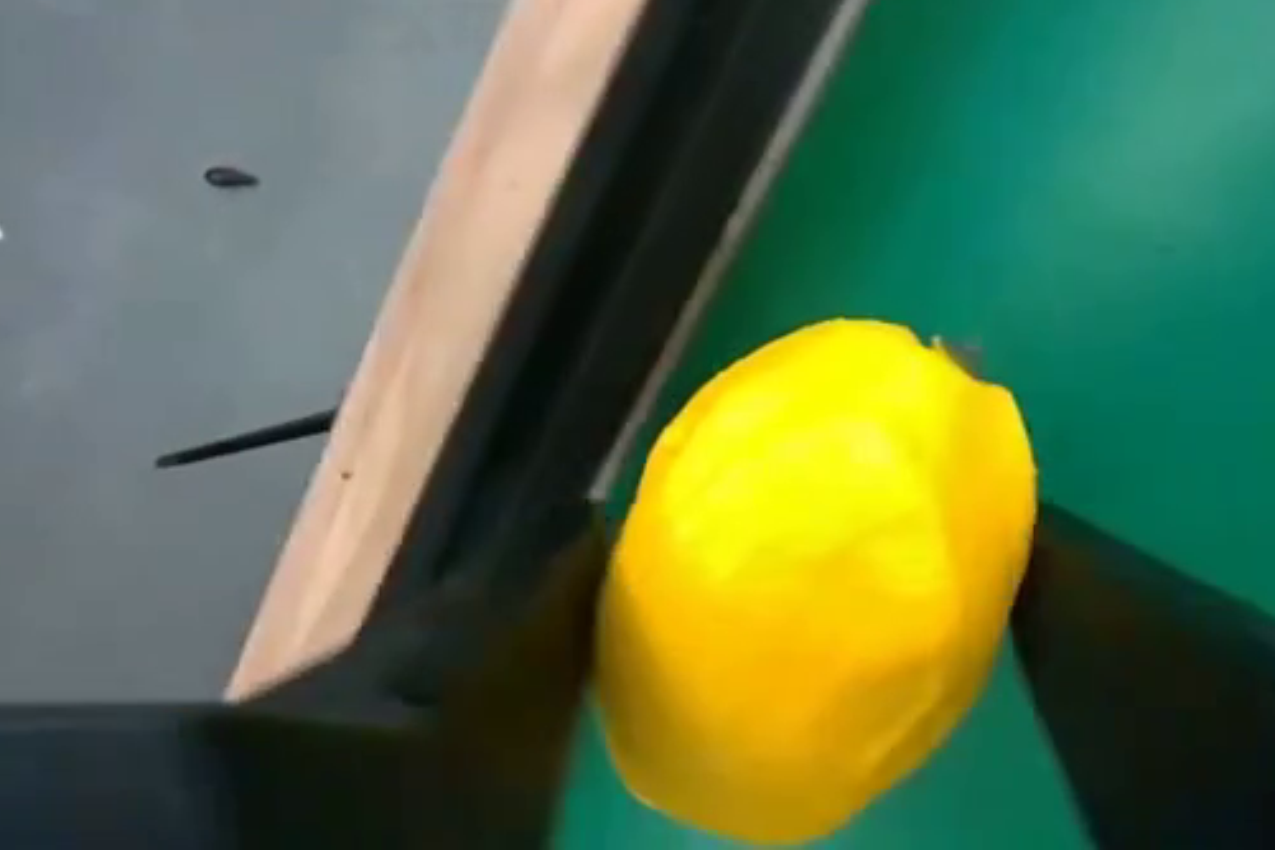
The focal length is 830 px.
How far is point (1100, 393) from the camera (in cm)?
11.6
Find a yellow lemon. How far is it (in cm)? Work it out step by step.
Location: (820, 558)
Edges: (627, 519), (997, 642)
Apparent size = √((997 - 627)² + (642 - 519)²) = 390 px
True size ≈ 4.0 cm
Distance from the camera = focal length · true size / apparent size = 830 · 4.0 / 390 = 8.5 cm
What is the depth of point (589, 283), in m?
0.11
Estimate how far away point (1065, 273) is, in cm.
11.3
